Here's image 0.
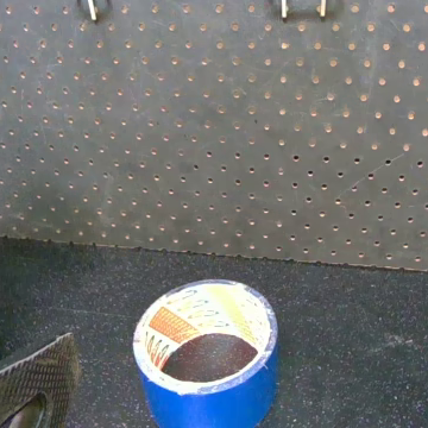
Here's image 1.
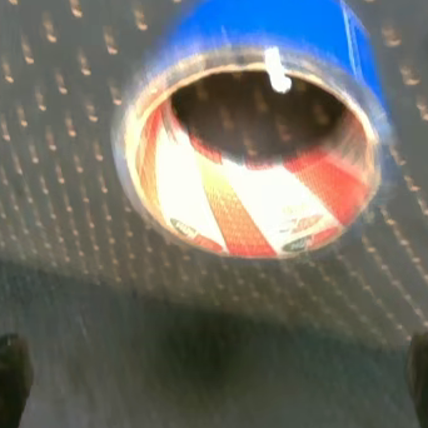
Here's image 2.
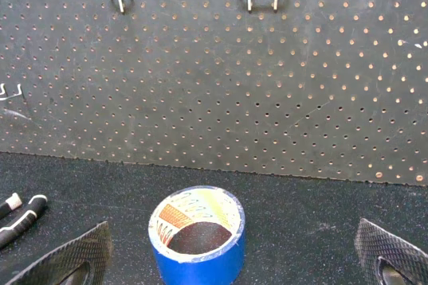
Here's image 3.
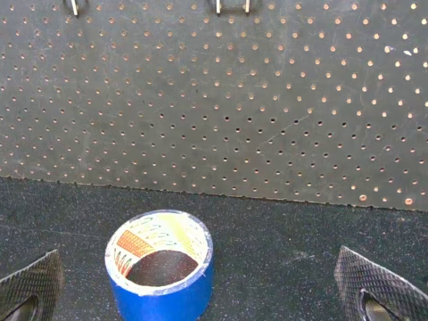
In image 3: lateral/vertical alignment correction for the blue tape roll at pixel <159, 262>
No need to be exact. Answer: Aiming the tool tip at the blue tape roll at pixel <159, 262> without moving forward requires 2 inches to the left and 6 inches down.
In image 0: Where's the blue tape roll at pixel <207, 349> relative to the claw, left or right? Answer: To grasp the blue tape roll at pixel <207, 349>, the jaws have to slide left.
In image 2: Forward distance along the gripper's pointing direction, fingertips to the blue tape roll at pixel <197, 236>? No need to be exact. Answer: The approach-axis offset between the TCP and the blue tape roll at pixel <197, 236> is 5 inches.
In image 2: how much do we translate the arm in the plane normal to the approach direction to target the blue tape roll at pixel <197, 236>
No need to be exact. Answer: Lining up the fingers on the blue tape roll at pixel <197, 236> means moving them 2 inches to the left and 6 inches down.
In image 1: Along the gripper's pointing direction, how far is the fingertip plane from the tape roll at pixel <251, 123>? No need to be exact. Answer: Counting only the direction the gripper points, the tape roll at pixel <251, 123> is ahead of the jaw tips by 4 inches.
